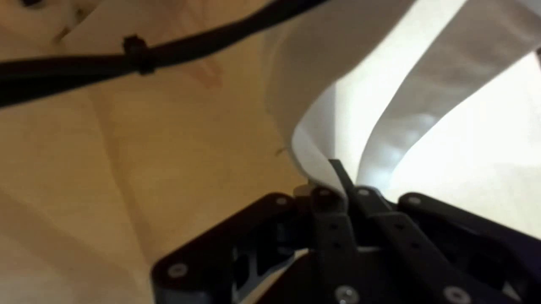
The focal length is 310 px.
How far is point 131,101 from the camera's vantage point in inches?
11.06

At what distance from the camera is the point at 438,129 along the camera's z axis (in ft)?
0.871

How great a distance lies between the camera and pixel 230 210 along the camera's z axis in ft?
0.873

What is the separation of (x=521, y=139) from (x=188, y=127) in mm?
283

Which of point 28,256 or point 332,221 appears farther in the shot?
point 28,256

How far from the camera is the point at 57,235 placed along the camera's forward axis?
27.1 centimetres

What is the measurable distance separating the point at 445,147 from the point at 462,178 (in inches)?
1.17

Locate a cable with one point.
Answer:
(186, 48)

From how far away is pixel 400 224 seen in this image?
10.0cm

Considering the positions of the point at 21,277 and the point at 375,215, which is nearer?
the point at 375,215

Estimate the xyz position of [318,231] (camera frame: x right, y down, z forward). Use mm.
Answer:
(14, 25, 97)

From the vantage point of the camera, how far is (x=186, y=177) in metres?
0.271

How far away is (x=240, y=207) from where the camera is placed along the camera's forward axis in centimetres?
26.6

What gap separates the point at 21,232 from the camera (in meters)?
0.267

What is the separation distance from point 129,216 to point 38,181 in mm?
87

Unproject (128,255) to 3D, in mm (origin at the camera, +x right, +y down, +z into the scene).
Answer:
(-125, 89, 269)

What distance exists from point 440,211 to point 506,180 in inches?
7.65

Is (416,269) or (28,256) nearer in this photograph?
(416,269)
